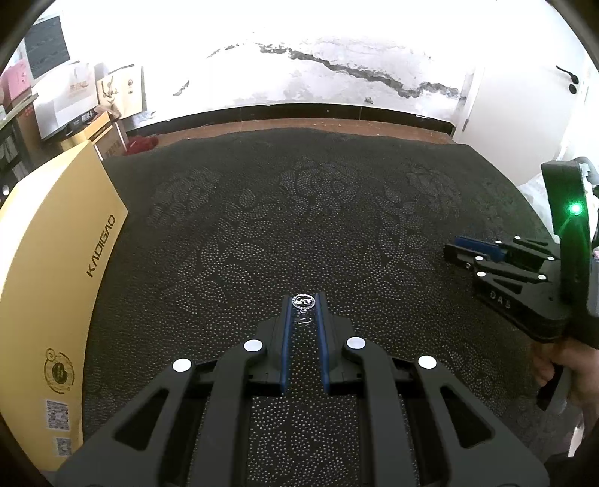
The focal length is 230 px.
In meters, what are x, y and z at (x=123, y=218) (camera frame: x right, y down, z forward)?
(-0.209, -0.029, 0.212)

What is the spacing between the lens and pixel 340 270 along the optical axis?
7.53 inches

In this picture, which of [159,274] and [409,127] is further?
[409,127]

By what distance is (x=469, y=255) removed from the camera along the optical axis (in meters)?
0.164

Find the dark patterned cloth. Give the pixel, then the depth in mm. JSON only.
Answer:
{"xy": [261, 232], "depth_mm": 213}

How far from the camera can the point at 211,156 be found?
0.958 ft

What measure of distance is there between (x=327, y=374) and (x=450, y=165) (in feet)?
1.266

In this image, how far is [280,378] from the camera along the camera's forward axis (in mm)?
65

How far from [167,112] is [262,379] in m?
1.702

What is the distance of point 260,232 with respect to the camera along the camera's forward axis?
0.213m

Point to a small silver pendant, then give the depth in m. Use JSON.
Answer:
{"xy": [303, 301], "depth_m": 0.119}

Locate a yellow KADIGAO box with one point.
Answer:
(56, 284)

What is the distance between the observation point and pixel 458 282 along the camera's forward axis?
0.603ft

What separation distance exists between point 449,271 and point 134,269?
31.0 cm

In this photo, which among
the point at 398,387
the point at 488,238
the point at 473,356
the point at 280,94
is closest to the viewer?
the point at 398,387

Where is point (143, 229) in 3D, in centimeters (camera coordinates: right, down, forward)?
(-17.4, -1.5, 21.2)

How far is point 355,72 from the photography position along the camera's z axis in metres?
1.128

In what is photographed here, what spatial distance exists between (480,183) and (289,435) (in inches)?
16.78

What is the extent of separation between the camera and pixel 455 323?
0.160 m

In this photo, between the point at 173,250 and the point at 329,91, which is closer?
the point at 173,250
